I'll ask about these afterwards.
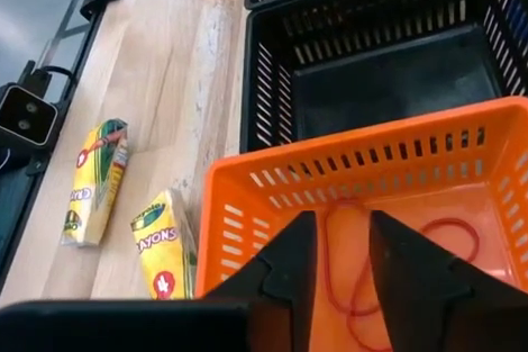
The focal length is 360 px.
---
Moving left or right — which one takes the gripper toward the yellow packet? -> left
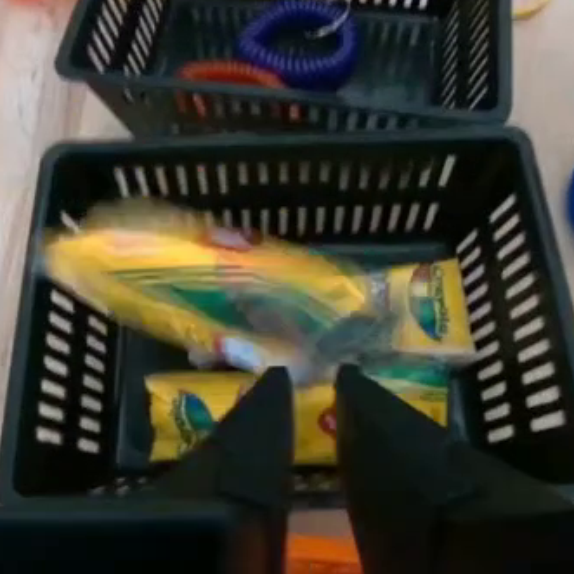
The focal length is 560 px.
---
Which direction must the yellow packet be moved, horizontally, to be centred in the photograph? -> left
